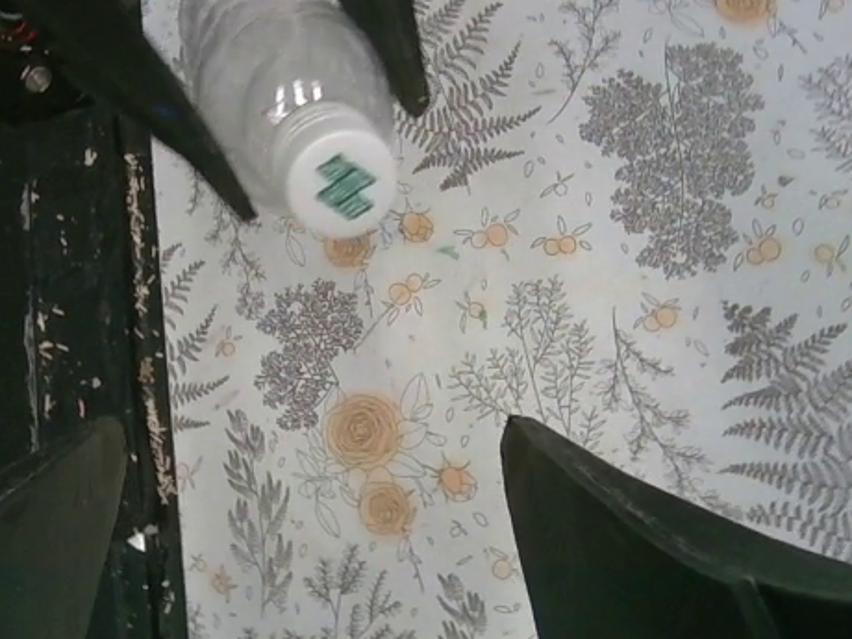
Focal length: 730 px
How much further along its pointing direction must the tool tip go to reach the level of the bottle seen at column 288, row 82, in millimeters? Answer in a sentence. In the gripper's forward direction, the gap from the tips to the bottle seen at column 288, row 82 measures 102 mm.
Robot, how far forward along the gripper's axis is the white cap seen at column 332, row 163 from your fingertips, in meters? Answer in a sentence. The forward distance from the fingertips along the gripper's axis to the white cap seen at column 332, row 163 is 0.065 m.
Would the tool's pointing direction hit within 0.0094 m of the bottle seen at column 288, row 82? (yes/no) no
